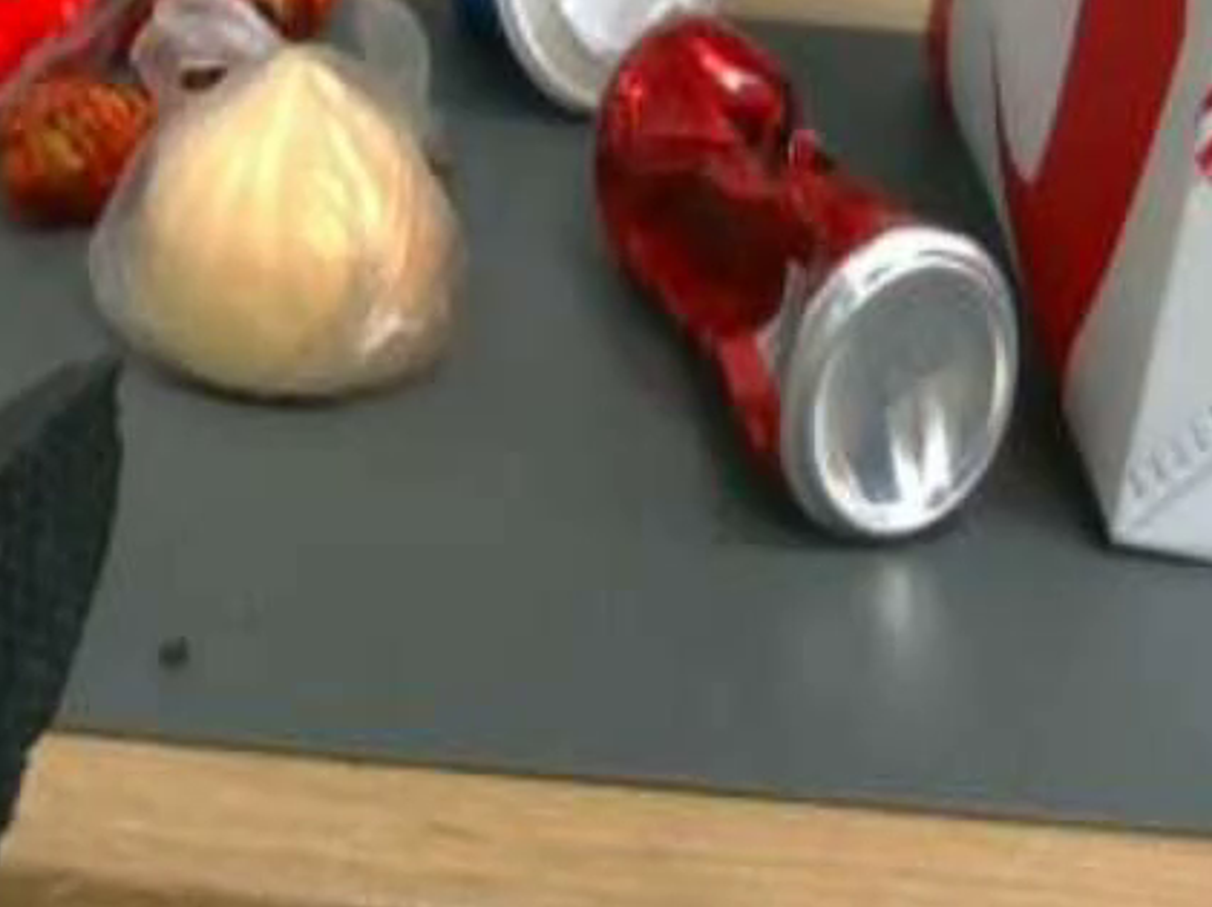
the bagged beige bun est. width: 8 centimetres
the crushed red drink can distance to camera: 29 centimetres
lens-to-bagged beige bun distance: 33 centimetres
